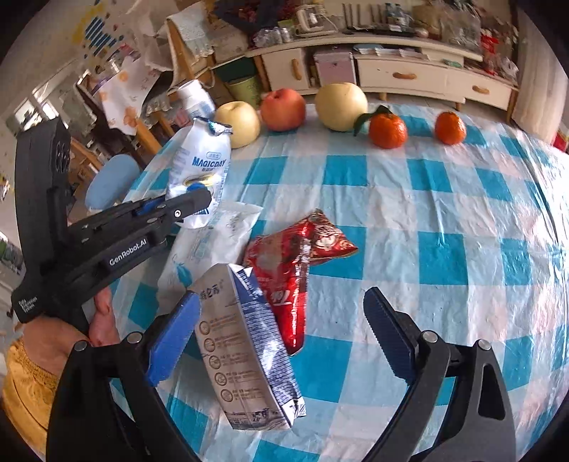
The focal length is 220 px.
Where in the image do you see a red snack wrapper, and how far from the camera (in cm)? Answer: 295,270, 17 centimetres
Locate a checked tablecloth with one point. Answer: 445,256
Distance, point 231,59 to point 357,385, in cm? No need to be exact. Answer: roughly 163 centimetres
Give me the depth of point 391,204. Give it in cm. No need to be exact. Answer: Around 22 centimetres.
